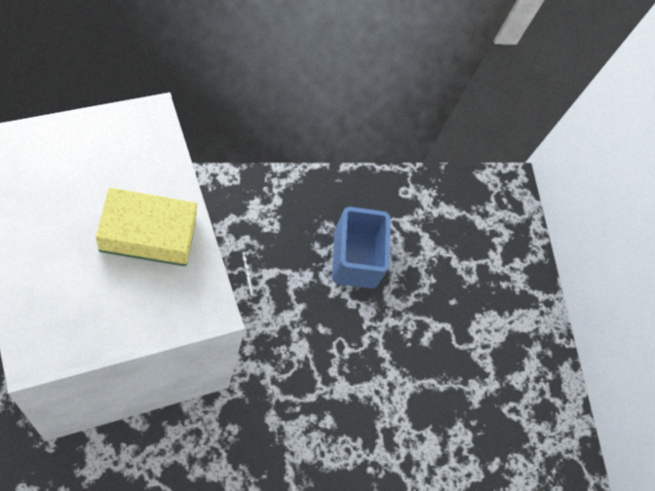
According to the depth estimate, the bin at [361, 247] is one hundred fifteen centimetres from the camera.
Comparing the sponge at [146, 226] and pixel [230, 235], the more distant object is pixel [230, 235].
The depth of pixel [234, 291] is one hundred nine centimetres.
